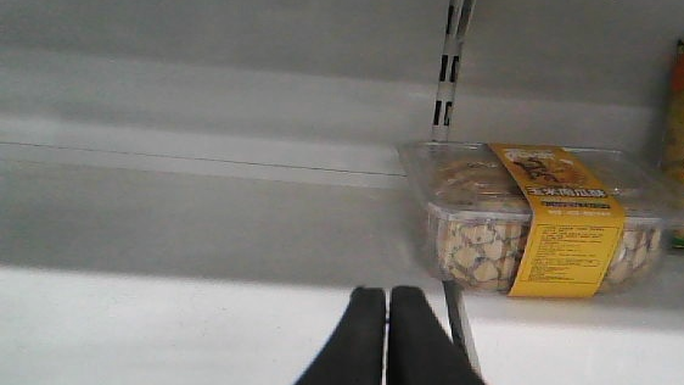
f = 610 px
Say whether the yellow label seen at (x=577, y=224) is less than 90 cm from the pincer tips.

yes

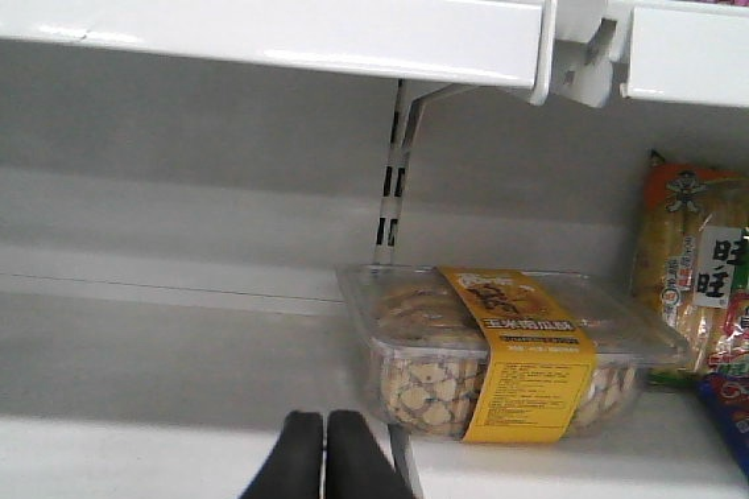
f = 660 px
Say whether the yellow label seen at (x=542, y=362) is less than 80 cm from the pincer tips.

yes

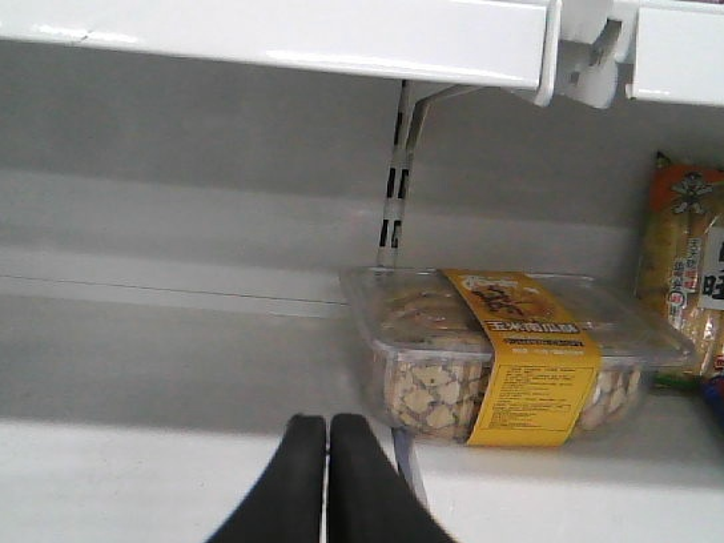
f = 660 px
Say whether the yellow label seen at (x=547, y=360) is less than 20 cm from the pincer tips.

no

